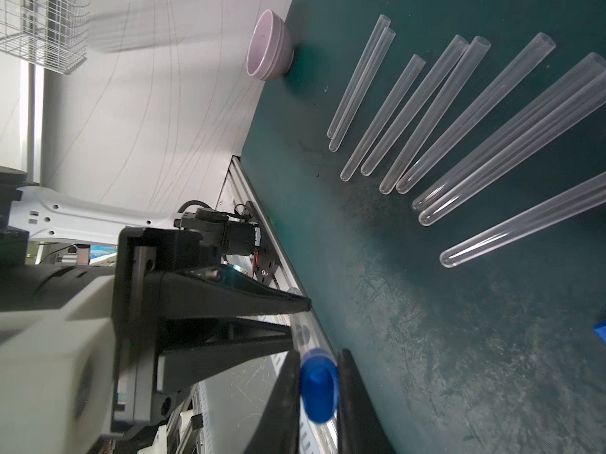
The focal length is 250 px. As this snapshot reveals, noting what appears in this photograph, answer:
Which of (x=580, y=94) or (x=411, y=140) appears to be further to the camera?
(x=411, y=140)

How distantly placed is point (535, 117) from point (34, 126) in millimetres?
791

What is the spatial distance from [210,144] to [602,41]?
0.690m

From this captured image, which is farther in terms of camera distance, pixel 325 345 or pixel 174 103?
pixel 174 103

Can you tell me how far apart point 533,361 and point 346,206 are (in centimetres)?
22.1

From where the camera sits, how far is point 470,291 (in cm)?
20.3

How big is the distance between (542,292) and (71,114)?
2.617 ft

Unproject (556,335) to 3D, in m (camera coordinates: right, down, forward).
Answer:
(0.165, 0.066, 0.160)

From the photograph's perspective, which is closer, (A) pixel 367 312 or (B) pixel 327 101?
(A) pixel 367 312

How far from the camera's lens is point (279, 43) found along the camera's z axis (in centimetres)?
47.1

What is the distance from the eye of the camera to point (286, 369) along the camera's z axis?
8.5 centimetres

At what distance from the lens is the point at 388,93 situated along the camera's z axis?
0.978ft

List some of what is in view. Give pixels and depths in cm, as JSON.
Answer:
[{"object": "stopper", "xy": [317, 387], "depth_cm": 8.3}]

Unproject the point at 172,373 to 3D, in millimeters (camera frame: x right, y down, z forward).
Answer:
(-64, 67, 131)

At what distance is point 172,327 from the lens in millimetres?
137

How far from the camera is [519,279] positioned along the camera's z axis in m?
0.179

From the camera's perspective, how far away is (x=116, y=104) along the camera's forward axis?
57.1cm

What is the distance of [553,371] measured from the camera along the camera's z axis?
159 millimetres
